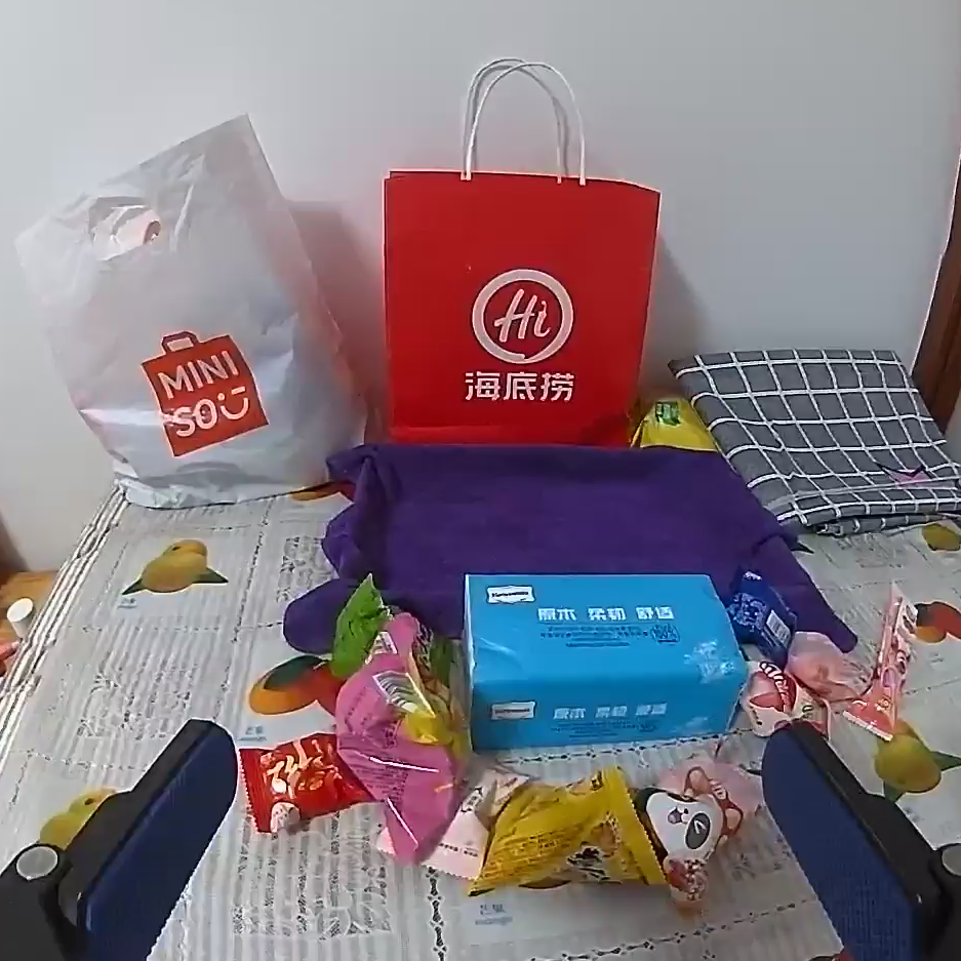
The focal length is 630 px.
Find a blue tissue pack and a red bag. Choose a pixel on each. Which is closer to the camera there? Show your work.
Blue tissue pack: pixel (571, 659), depth: about 32.4 cm
Red bag: pixel (514, 280), depth: about 48.2 cm
Compare the depths: 32.4 < 48.2
Closer to the camera: blue tissue pack
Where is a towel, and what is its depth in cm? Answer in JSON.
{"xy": [435, 516], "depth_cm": 52.5}
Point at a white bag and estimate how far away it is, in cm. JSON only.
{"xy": [195, 341], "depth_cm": 43.2}
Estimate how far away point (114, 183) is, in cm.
32.1
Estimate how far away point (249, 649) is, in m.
0.393
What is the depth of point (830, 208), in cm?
56.6
